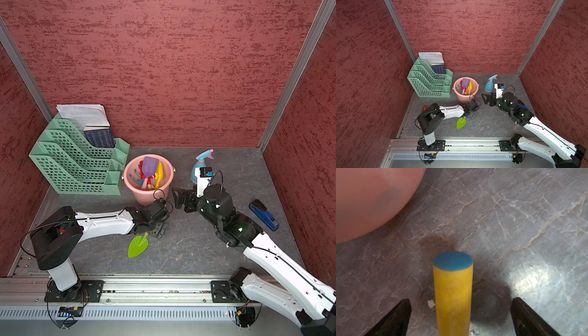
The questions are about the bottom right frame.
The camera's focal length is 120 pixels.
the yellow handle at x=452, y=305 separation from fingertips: 2.6 centimetres
